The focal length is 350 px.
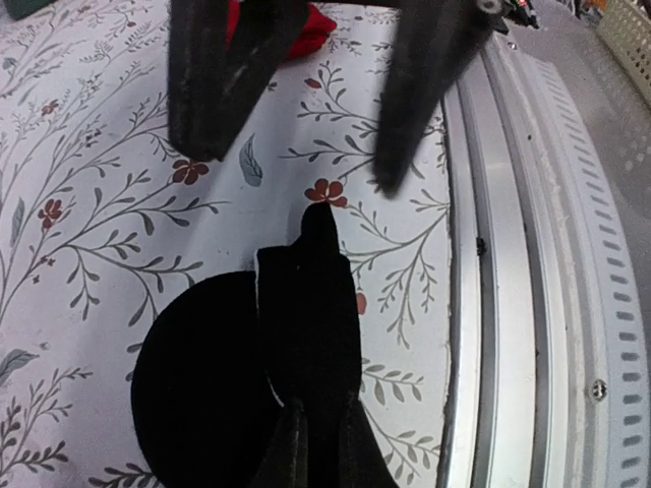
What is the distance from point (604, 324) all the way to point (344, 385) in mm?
141

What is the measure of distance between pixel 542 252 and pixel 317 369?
4.96 inches

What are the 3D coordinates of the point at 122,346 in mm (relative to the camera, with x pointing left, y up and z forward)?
(73, -39, 108)

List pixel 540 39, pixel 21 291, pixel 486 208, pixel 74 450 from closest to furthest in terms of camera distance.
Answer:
1. pixel 74 450
2. pixel 21 291
3. pixel 486 208
4. pixel 540 39

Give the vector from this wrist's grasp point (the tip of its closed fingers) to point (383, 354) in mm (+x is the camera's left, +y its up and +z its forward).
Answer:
(-22, 10, 25)

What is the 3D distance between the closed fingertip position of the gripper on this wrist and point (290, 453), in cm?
3.0

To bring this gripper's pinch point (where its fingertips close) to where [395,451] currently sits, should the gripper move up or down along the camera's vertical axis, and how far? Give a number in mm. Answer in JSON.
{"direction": "down", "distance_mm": 22}

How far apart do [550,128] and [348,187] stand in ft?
0.533

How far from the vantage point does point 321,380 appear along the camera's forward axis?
0.302 feet

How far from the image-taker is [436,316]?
128 millimetres

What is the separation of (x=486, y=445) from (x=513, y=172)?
0.140 metres

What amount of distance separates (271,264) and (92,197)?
98 millimetres

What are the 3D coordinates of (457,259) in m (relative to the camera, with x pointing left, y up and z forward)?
(-0.058, -0.009, 0.141)

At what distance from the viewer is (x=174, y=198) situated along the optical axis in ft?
0.457

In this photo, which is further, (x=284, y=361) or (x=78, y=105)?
(x=78, y=105)

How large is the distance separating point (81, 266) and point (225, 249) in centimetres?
6.3

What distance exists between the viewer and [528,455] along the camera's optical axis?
10.3cm

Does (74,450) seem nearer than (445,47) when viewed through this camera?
No

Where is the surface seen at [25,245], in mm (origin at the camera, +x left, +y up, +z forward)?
(137, -3, 119)

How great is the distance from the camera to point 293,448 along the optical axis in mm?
67

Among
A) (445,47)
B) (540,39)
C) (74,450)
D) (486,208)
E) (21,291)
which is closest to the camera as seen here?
(445,47)

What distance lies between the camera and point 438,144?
17.3cm

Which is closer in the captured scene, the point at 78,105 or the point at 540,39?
the point at 78,105

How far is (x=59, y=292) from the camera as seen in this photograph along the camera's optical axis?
113 millimetres

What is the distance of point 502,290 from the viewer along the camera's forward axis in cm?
13.6

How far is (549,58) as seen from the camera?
0.845 ft

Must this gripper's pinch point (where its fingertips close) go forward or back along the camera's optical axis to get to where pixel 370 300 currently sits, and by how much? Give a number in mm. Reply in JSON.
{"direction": "forward", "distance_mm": 34}
